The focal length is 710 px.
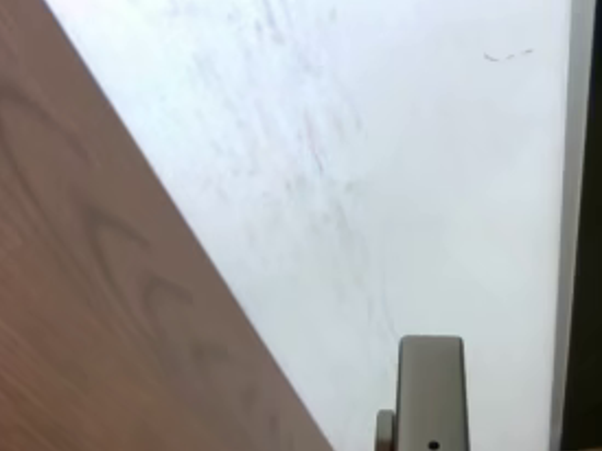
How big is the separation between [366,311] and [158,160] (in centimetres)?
30.5

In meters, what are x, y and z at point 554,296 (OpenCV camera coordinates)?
(0.291, 0.080, 0.778)

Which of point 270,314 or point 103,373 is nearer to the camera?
point 103,373

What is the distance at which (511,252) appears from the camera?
719 millimetres

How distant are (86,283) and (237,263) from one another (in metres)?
0.254

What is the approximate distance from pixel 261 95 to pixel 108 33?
0.113m

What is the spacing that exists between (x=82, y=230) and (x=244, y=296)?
0.304 m

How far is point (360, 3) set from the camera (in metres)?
0.510

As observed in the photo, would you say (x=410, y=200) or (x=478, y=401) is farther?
(x=478, y=401)

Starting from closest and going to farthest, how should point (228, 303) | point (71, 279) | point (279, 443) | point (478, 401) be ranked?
point (71, 279)
point (228, 303)
point (279, 443)
point (478, 401)

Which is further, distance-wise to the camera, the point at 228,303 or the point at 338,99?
the point at 228,303

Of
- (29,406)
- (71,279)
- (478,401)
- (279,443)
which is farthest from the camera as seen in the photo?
(478,401)

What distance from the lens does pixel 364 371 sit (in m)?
0.941

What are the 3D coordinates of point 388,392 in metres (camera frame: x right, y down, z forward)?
(0.125, 0.238, 0.995)

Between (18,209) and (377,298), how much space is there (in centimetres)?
43.2

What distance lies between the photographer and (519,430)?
3.543ft

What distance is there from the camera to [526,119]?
0.575 meters

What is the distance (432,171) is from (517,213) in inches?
4.07

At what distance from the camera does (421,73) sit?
55.1 centimetres

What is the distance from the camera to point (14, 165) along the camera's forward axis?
0.465 metres

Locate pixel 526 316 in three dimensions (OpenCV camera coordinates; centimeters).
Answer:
(26.9, 10.8, 81.5)

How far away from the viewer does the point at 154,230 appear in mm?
640

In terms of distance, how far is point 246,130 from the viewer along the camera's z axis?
61.1 cm
